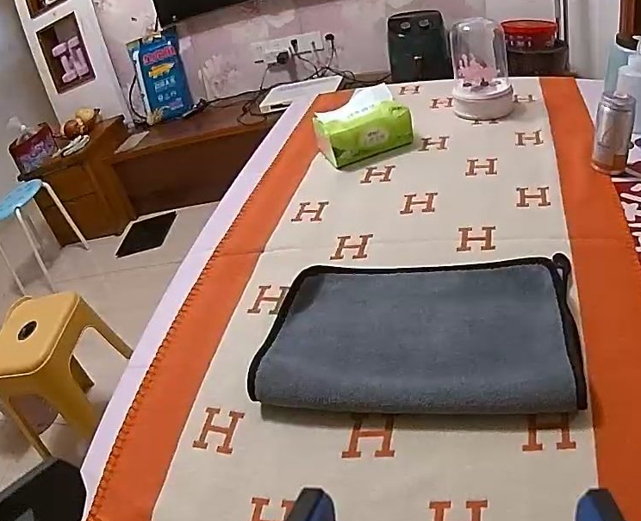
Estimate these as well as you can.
From the camera, how far is point (x=469, y=63)?
The camera is 0.828 metres from point (x=469, y=63).

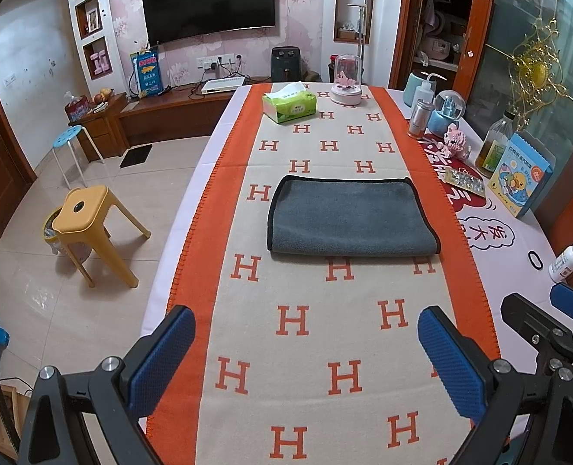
From the camera, how far is point (x=105, y=202)?
The camera is 1.042 metres from point (x=105, y=202).

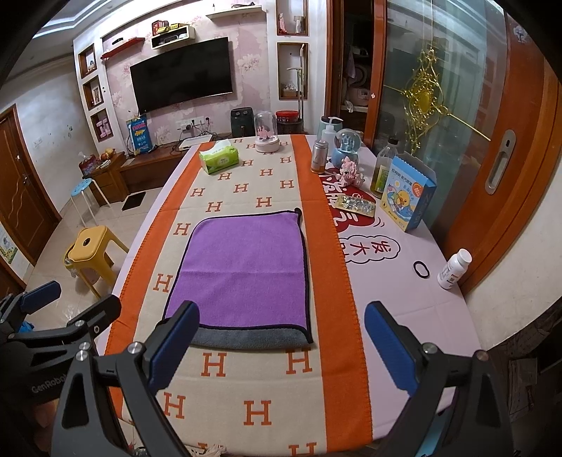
From the camera, how far is point (x=324, y=266)?
The camera is 0.462 metres from point (x=324, y=266).

